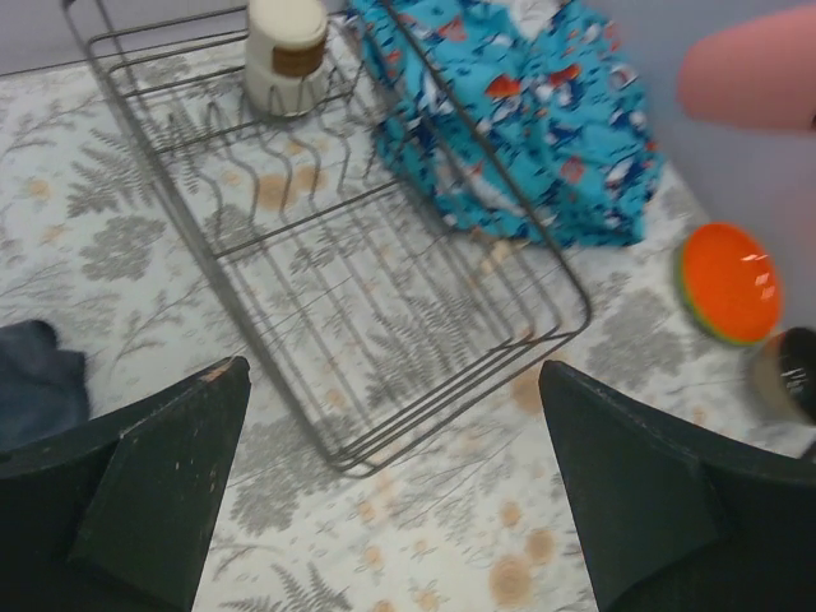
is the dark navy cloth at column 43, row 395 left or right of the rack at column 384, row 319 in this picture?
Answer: Left
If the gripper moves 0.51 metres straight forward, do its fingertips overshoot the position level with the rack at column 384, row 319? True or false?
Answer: True
